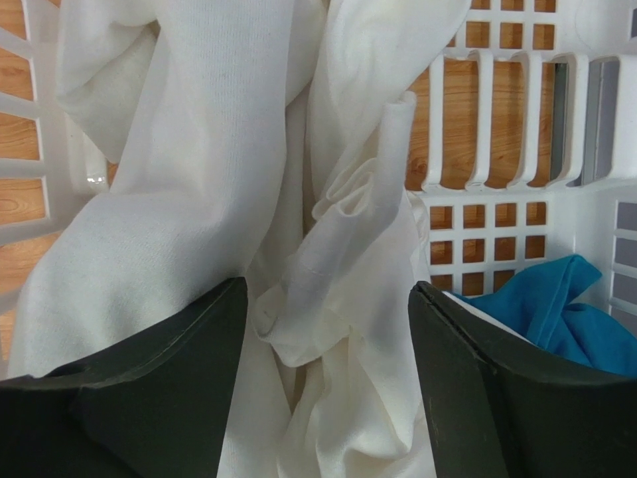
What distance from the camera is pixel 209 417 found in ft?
0.358

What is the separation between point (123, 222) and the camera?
118 millimetres

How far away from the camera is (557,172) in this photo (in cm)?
22.5

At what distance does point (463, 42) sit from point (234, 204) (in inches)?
6.95

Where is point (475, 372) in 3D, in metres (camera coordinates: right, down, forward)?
(0.031, 0.026, 0.082)

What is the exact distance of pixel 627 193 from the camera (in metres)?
0.223

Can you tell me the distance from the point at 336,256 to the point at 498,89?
16.7cm

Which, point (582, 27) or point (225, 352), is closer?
point (225, 352)

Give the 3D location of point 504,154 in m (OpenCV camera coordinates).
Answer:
(0.105, -0.047, 0.237)

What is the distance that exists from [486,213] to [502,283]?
0.043 meters

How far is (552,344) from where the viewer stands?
20.7 centimetres

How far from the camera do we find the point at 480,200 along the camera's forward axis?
24.2cm

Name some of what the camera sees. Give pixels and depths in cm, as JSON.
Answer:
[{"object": "white t-shirt", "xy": [167, 198], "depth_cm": 12.3}, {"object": "white plastic basket", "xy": [506, 119], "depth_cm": 23.7}, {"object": "teal t-shirt", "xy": [576, 309], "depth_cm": 22.0}]

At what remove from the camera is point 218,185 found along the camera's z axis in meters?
0.121

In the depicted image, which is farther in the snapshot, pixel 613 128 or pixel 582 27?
pixel 582 27

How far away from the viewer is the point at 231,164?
0.395 ft

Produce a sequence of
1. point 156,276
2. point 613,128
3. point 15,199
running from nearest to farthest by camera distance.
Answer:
point 156,276, point 613,128, point 15,199

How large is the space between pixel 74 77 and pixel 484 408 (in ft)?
0.530
